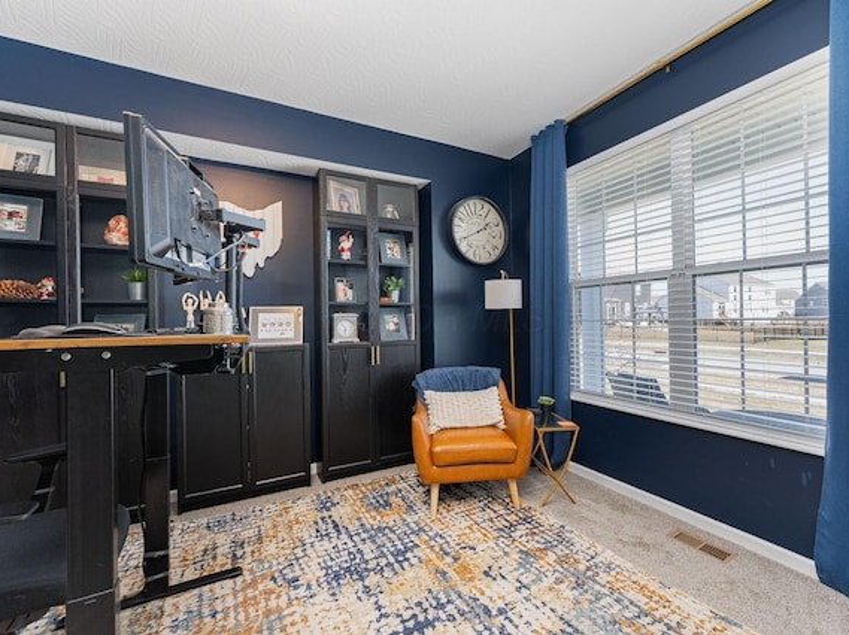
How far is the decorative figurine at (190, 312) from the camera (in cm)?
280.7
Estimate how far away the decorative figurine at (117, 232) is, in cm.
246.5
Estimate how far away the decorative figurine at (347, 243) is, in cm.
322.1
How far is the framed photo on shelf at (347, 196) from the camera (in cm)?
314.7
